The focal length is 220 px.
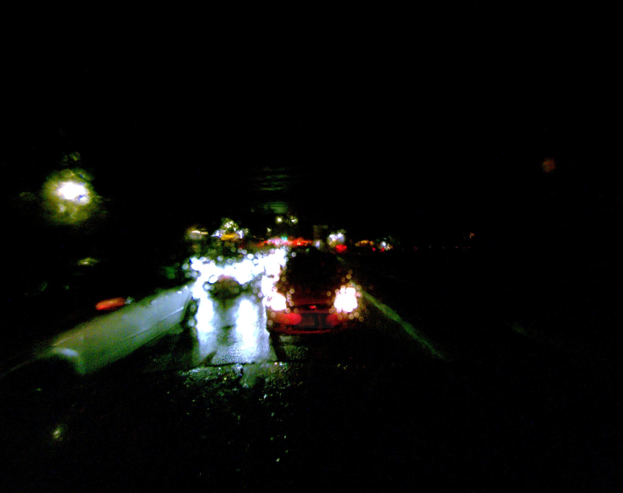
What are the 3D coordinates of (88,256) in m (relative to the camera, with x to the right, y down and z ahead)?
(-12.04, 0.39, 11.74)

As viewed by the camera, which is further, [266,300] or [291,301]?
[266,300]

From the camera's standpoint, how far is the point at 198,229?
23770 mm

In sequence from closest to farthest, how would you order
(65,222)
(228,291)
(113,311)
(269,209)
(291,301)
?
(113,311) → (291,301) → (228,291) → (65,222) → (269,209)

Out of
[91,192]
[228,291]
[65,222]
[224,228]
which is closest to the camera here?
[228,291]

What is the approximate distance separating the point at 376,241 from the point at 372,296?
186ft

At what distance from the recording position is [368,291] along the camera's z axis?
23.9ft

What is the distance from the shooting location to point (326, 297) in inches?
146

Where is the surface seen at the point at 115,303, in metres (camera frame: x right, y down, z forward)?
(-2.36, 0.65, 2.61)

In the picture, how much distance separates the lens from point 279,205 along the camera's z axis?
723 inches

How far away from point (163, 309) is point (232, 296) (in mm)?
4586

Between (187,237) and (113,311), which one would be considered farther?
(187,237)

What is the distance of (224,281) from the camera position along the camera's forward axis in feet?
26.6

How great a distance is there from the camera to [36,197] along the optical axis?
9477 millimetres

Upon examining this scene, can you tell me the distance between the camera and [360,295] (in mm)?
7182

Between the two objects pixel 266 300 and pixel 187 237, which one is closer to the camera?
pixel 266 300

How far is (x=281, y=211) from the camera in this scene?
21364mm

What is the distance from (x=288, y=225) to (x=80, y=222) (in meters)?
68.7

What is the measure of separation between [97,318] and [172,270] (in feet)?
6.27

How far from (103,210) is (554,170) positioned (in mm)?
18138

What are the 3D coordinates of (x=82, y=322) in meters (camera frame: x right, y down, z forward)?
(-2.41, 0.77, 2.29)

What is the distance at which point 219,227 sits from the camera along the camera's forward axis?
7583cm

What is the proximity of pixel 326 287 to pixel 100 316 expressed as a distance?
3.11 metres
